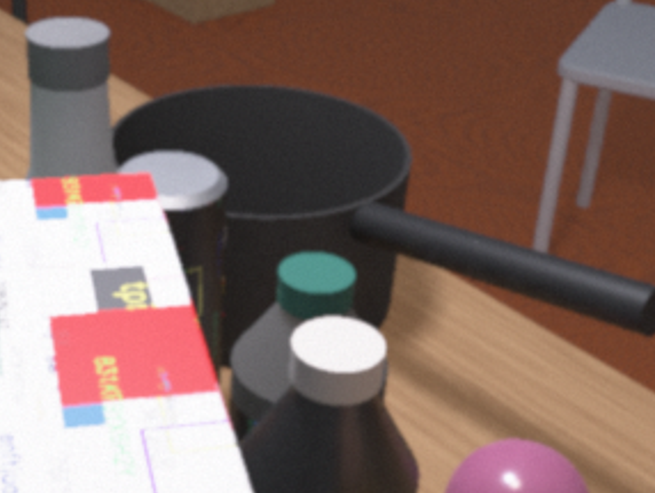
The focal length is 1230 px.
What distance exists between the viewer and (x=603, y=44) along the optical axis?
2.300 metres

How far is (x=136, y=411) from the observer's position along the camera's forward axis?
0.928 feet

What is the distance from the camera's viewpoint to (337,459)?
0.393 metres

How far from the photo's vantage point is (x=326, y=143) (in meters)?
0.759

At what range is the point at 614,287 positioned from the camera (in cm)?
52.6

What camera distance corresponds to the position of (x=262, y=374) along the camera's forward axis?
0.483 metres
